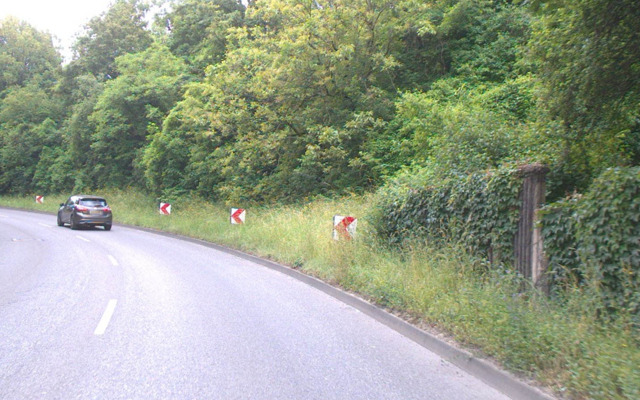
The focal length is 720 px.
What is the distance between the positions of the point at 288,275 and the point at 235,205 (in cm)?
1509

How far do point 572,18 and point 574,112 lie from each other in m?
1.35

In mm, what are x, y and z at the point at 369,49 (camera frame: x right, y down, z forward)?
(1741, -5021, 25243)

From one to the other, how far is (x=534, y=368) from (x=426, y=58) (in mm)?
20704

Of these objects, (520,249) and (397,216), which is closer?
(520,249)

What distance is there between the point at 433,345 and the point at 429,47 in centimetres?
2134

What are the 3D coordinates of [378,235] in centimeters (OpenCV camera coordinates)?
(112, 64, 1379)

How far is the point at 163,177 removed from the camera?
39.8 metres

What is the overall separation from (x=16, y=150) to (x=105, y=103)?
1578 cm

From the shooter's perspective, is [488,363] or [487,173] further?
[487,173]

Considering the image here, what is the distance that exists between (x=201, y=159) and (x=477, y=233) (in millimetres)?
26893

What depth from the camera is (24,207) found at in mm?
49813

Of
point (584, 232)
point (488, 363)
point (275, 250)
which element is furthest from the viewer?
point (275, 250)

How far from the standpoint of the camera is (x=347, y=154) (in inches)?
930

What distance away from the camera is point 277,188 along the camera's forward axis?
30.8m

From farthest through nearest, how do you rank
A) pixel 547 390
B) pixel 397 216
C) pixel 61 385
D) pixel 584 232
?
pixel 397 216 → pixel 584 232 → pixel 61 385 → pixel 547 390

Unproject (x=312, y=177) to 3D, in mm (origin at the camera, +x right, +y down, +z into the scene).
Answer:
(-285, -784, 26365)

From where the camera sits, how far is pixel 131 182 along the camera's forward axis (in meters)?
47.1

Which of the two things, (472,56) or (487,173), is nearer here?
(487,173)

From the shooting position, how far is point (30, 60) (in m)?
65.4

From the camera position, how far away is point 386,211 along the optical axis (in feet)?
44.9

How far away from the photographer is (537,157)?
10560mm

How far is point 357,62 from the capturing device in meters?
25.5
